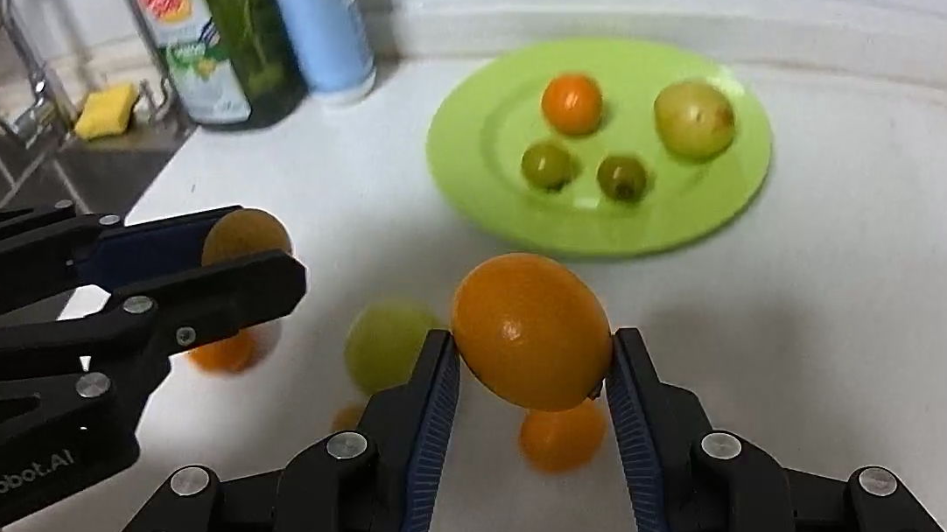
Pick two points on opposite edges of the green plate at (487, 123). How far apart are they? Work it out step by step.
Actual size ≈ 21.6 cm
Edges: (427, 147), (771, 147)
Size in the image = 771 - 427 = 344 px
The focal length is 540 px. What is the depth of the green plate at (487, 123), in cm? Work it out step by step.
Distance from the camera = focal length * actual size / size in the image = 540 * 21.6 / 344 = 33.9 cm
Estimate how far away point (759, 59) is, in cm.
41.0
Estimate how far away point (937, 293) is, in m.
0.239
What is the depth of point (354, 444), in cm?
7.6
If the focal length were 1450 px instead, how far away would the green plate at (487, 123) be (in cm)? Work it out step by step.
Distance from the camera = focal length * actual size / size in the image = 1450 * 21.6 / 344 = 91.0 cm
